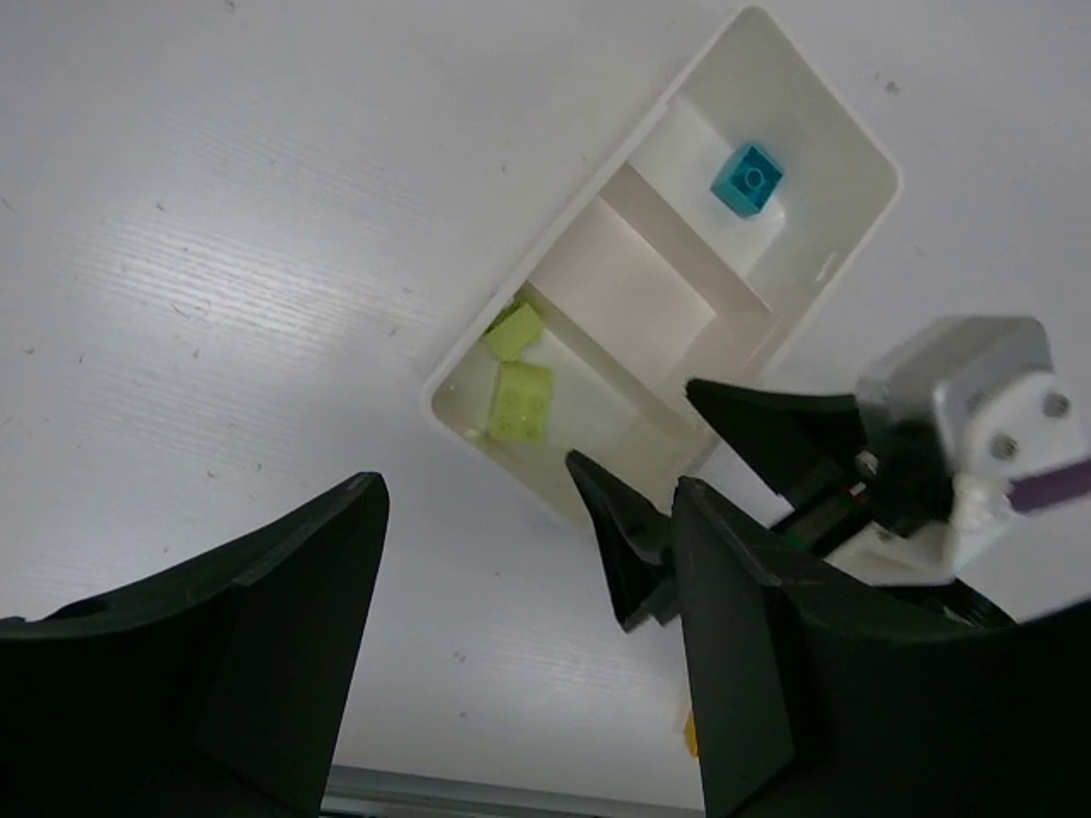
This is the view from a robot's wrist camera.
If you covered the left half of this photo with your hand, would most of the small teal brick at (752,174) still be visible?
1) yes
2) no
1) yes

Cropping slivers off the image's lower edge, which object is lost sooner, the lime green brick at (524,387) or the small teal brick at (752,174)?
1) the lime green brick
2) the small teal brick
1) the lime green brick

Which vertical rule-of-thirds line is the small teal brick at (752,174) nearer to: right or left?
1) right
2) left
1) right

